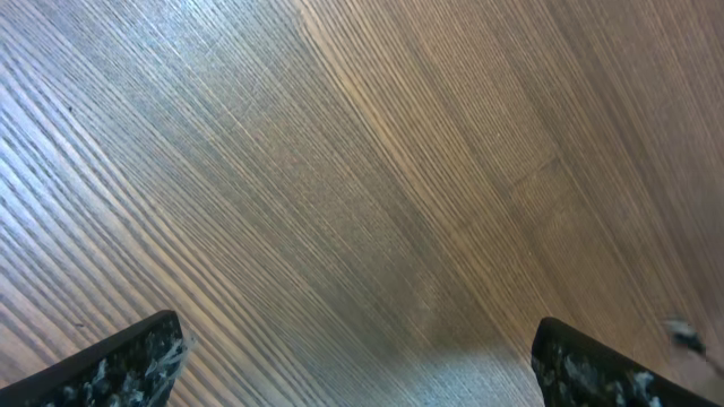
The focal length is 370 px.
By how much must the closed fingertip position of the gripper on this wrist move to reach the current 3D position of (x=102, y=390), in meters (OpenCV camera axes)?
(-0.047, 0.001, -0.028)

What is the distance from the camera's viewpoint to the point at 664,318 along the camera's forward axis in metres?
0.302

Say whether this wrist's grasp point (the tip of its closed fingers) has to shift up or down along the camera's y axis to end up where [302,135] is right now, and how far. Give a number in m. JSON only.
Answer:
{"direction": "up", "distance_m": 0.074}

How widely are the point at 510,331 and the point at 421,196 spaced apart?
0.419 feet

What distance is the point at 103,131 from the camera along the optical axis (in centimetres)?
19.2

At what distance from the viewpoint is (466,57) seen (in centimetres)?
22.7

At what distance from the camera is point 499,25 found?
22.8 centimetres

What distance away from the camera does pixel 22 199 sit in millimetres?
189

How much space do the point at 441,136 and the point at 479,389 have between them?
19.0 centimetres

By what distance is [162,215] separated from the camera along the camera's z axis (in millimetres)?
205

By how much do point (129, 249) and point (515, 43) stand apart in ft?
0.864

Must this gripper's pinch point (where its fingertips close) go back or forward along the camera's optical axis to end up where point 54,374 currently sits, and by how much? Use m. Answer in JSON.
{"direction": "back", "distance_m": 0.035}

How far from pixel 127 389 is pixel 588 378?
96mm

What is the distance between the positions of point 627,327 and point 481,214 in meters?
0.171

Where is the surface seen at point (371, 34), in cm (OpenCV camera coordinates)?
(0.5, -9.9, 21.3)

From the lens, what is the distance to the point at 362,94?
21.7 cm

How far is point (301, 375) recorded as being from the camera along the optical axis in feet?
0.789

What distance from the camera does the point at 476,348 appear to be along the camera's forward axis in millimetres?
267

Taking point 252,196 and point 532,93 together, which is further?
point 532,93

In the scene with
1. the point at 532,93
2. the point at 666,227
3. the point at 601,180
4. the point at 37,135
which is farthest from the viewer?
the point at 666,227

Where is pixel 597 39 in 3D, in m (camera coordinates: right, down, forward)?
(0.158, -0.112, 0.245)

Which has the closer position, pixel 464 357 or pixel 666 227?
pixel 464 357

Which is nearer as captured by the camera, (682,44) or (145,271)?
(145,271)

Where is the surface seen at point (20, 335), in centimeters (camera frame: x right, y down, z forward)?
(-18.9, 7.2, 20.1)

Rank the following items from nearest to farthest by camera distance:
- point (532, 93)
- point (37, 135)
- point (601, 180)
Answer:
point (37, 135)
point (532, 93)
point (601, 180)

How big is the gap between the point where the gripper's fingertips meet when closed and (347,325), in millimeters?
153

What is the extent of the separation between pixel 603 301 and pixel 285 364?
24.5cm
